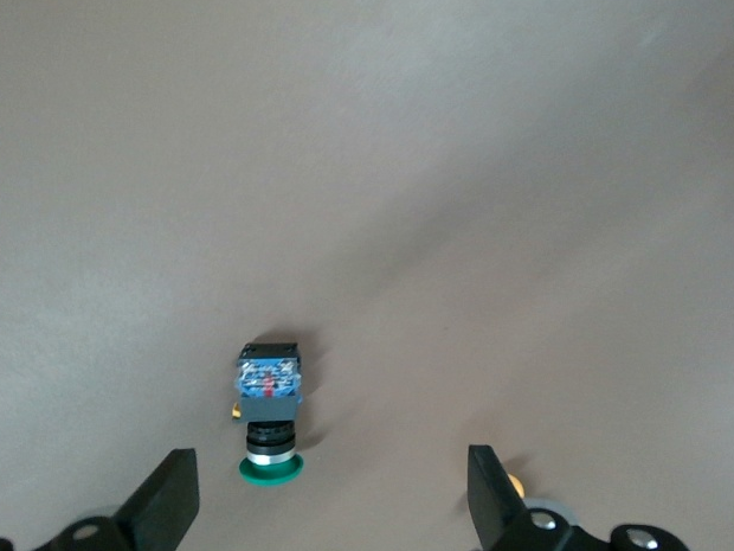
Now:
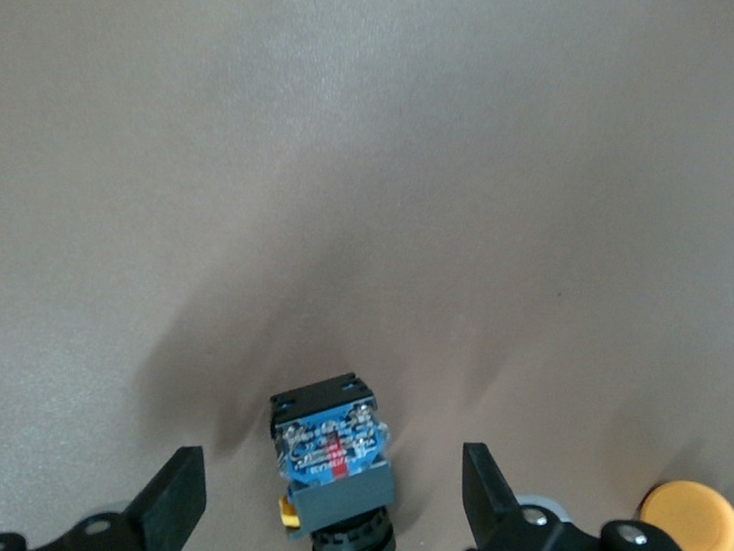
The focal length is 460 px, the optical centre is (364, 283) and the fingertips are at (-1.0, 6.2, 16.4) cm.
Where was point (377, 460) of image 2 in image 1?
[290, 394]
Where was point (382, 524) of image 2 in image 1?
[287, 431]
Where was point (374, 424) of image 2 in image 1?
[293, 374]
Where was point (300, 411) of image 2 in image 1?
[254, 355]
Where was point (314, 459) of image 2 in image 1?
[255, 383]
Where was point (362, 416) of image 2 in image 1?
[288, 367]
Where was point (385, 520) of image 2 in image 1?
[289, 430]
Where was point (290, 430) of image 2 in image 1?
[246, 364]
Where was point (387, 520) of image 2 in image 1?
[292, 431]
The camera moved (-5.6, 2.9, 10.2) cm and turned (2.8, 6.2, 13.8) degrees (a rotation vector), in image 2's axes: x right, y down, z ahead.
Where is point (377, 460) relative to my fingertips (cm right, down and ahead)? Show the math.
Match in image 1: (290, 394)
Lens distortion: small
With the camera's turn undone = (290, 394) rotated by (-2.8, -6.2, -13.8) degrees = (270, 442)
Parallax in x = 270 - 377 = -107 px
Pixels from centre = 270 - 364 = -94 px
Depth = (focal length * move right - pixels from centre * move ahead) / parallax = (460 * (-5.6) - (-94) * 10.2) / (-107) = (-2576 - (-958.8)) / (-107) = -1617.2 / (-107) = 15.1 cm
Right of the camera = (x - centre x) * depth / focal length = (377 - 364) * 15.1 / 460 = 0.4 cm
Down from the camera = (y - centre y) * depth / focal length = (460 - 283) * 15.1 / 460 = 5.8 cm
From the fingertips = (right, down, depth) - fingertips = (0.4, 5.8, 15.1) - (-1.0, 6.2, 16.4) = (1.4, -0.4, -1.3) cm
Between the fingers? yes
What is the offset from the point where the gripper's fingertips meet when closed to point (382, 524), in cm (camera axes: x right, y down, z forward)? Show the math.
Match in image 1: (287, 431)
Lens distortion: small
With the camera's turn undone = (287, 431) rotated by (-2.8, -6.2, -13.8) degrees = (275, 480)
Parallax in x = 275 - 382 = -107 px
Pixels from centre = 275 - 364 = -89 px
Depth = (focal length * move right - pixels from centre * move ahead) / parallax = (460 * (-5.6) - (-89) * 10.2) / (-107) = (-2576 - (-907.8)) / (-107) = -1668.2 / (-107) = 15.6 cm
Right of the camera = (x - centre x) * depth / focal length = (382 - 364) * 15.6 / 460 = 0.6 cm
Down from the camera = (y - centre y) * depth / focal length = (524 - 283) * 15.6 / 460 = 8.2 cm
From the fingertips = (right, down, depth) - fingertips = (0.6, 8.2, 15.6) - (-1.0, 6.2, 16.4) = (1.6, 2.0, -0.8) cm
Between the fingers? no
